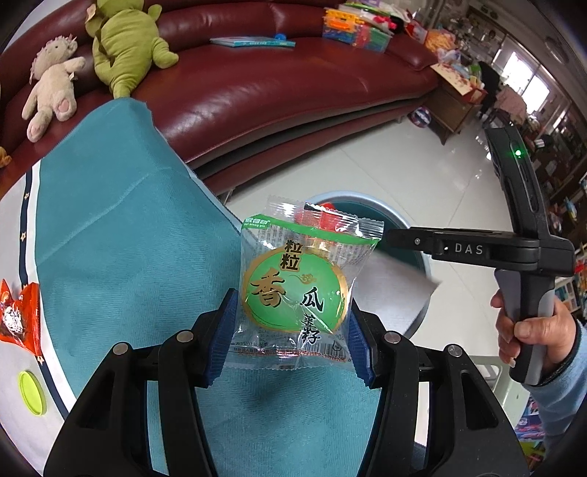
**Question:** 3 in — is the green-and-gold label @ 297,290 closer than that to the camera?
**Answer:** No

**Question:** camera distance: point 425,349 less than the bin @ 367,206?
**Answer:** Yes

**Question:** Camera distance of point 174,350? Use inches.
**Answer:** Roughly 2.5 in

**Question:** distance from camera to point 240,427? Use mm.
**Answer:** Roughly 125 mm

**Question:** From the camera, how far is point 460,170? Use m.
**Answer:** Roughly 1.232 m

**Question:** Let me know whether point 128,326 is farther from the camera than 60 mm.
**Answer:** Yes

